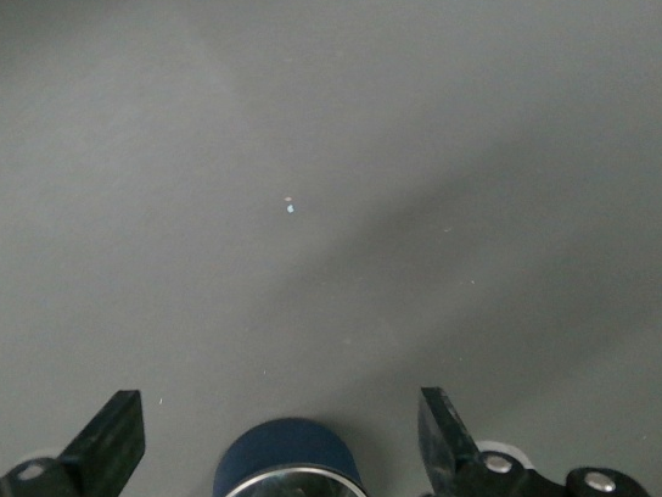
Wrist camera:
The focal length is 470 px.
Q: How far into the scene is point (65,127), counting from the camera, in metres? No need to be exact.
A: It's roughly 0.41 m from the lens.
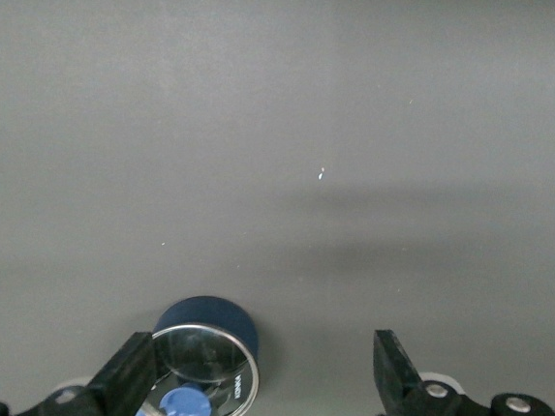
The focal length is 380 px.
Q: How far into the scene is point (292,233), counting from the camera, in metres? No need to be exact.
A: It's roughly 0.53 m from the lens.
